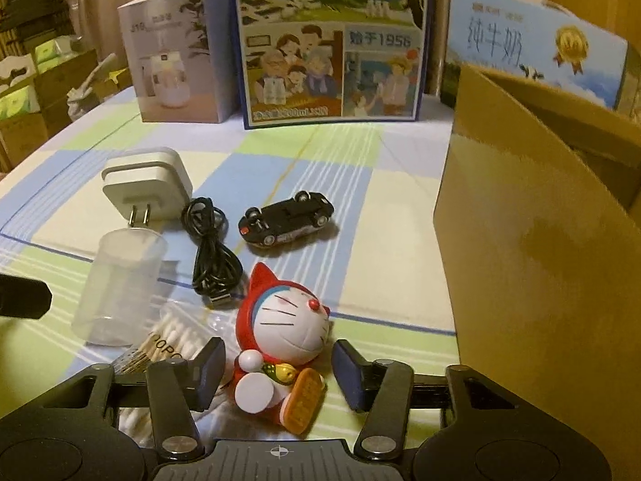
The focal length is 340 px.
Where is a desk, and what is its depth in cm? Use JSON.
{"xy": [370, 278], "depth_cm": 21.2}
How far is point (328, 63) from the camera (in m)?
0.326
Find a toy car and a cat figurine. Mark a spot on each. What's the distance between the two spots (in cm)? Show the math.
Toy car: pixel (286, 219), depth ≈ 22.8 cm
Cat figurine: pixel (280, 346), depth ≈ 14.3 cm
Difference across the image ≈ 6.6 cm
Depth difference = 22.8 - 14.3 = 8.5 cm
Straight-line distance = √(difference across the image² + depth difference²) = √(6.6² + 8.5²) = 10.8 cm
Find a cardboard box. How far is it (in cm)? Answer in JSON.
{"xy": [529, 247], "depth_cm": 9.8}
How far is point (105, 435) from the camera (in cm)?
5.5
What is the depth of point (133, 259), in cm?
20.2
